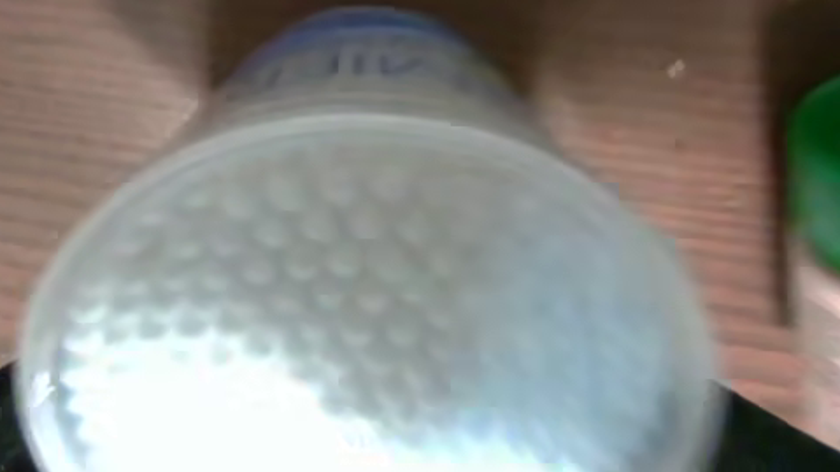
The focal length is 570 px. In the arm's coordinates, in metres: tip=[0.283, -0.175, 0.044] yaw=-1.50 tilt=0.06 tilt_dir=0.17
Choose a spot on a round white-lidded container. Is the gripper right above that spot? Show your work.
Round white-lidded container: pixel (363, 299)
Spot straight below the gripper: (341, 209)
Error right in the picture ~ 0.003 m
Error up in the picture ~ 0.027 m (as if seen from straight overhead; perspective puts the point's pixel below the landing spot)
Picture right, in the arm's axes = (cos(yaw), sin(yaw)) = (cos(-1.50), sin(-1.50)) = (0.071, -0.997)
Picture up, in the arm's axes = (-sin(yaw), cos(yaw)) = (0.997, 0.071)
Move = error right * picture right + error up * picture up = 0.003 * (0.071, -0.997) + 0.027 * (0.997, 0.071) = (0.027, -0.001) m
New position = tip + move = (0.283, -0.175) + (0.027, -0.001) = (0.310, -0.176) m
Length of the move = sqrt(0.027**2 + (-0.001)**2) = 0.027 m
Lined up (within 0.02 m)? 0.027 >= 0.02, so no
